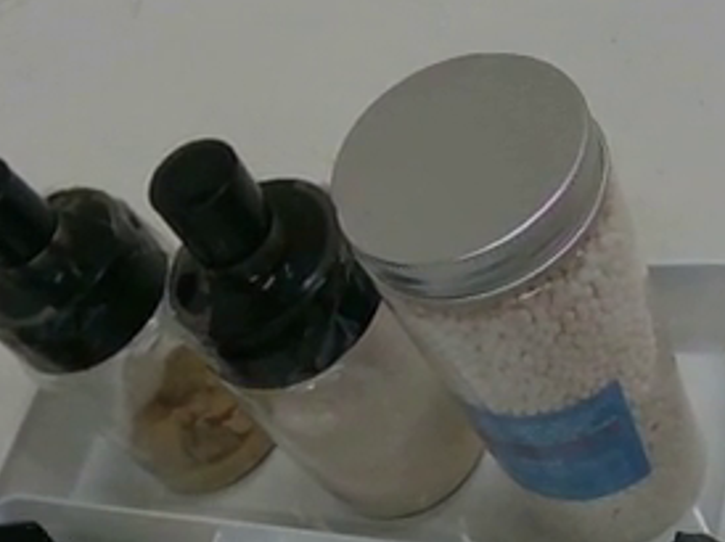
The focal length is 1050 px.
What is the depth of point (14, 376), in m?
0.47
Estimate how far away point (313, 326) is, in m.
0.27
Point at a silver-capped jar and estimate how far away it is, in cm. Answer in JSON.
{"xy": [480, 210], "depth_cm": 20.5}
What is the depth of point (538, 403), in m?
0.25
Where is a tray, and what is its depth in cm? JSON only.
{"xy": [710, 302], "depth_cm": 32.3}
